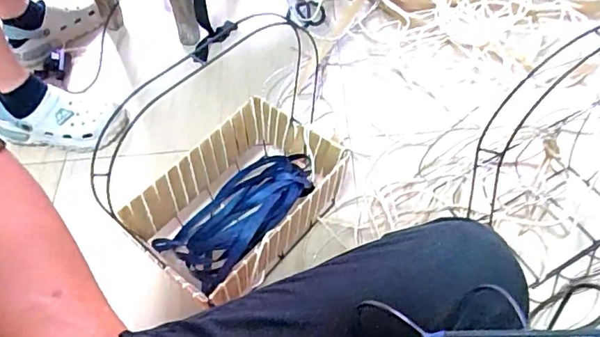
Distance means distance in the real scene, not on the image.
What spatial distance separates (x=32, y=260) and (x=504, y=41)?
116.9cm

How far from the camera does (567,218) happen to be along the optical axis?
2.907ft

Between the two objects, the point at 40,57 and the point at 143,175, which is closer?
the point at 143,175

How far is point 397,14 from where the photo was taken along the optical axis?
1.230 meters

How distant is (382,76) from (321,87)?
0.478ft

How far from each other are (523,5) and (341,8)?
1.435 feet

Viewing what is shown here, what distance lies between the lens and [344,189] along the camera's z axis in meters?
0.965

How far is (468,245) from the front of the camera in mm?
382

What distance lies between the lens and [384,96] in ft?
3.750

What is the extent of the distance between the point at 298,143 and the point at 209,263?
269 mm

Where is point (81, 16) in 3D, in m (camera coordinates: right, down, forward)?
(-0.546, -0.381, 1.266)

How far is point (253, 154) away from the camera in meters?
1.022

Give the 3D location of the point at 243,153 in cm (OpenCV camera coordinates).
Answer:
(-11.2, -3.0, 101.1)

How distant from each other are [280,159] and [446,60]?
47.5 centimetres

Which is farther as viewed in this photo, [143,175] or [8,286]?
[143,175]

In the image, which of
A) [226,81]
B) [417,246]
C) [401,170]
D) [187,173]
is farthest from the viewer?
[226,81]

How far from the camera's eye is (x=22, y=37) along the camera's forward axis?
122.9 centimetres

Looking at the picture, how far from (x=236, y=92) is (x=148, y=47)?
0.486 m

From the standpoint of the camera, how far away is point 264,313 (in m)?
0.379

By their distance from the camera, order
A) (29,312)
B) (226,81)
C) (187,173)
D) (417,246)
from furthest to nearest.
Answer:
(226,81) → (187,173) → (417,246) → (29,312)

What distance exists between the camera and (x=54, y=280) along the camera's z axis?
8.71 inches

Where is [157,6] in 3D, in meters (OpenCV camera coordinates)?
(-0.399, -0.453, 1.415)

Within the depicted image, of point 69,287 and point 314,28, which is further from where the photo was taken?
point 314,28
